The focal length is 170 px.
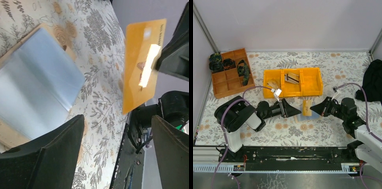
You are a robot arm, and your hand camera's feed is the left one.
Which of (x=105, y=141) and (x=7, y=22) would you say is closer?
(x=7, y=22)

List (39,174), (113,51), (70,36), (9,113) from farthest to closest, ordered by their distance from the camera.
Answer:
(113,51)
(70,36)
(9,113)
(39,174)

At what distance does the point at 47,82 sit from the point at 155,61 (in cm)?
13.3

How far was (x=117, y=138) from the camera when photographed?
351 millimetres

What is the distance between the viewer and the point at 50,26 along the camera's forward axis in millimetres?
264

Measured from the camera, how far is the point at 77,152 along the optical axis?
129mm

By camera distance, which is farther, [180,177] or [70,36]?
[70,36]

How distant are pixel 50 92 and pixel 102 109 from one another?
0.14 metres

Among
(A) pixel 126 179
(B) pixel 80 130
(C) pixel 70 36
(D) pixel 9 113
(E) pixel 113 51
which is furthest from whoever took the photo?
(E) pixel 113 51

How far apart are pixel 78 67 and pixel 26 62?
0.338 ft

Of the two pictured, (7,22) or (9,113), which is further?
(7,22)

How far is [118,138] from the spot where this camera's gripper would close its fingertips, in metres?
0.22

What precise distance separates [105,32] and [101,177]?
34.5 cm

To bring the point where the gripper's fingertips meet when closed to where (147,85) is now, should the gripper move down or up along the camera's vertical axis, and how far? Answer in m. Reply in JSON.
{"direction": "up", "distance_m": 0.029}

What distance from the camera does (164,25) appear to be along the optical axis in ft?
0.48

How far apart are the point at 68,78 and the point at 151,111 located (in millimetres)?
277

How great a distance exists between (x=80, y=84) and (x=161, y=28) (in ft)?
0.51

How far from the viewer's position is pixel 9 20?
0.671 feet

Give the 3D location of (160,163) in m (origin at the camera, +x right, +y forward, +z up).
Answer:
(0.046, 0.112, -0.048)

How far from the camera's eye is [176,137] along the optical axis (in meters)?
0.09

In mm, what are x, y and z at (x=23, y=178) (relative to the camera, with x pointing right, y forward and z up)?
(-23, 60, -28)

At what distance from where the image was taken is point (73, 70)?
269 mm

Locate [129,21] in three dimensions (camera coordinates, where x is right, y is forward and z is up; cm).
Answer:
(13.2, 62.8, 27.8)

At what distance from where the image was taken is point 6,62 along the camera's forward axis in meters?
0.19

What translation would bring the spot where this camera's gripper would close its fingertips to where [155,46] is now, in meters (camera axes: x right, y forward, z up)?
(0.036, 0.004, 0.065)

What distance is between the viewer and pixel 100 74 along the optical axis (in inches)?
14.28

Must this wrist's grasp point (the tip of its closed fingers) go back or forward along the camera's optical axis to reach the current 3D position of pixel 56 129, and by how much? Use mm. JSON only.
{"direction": "back", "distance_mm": 37}
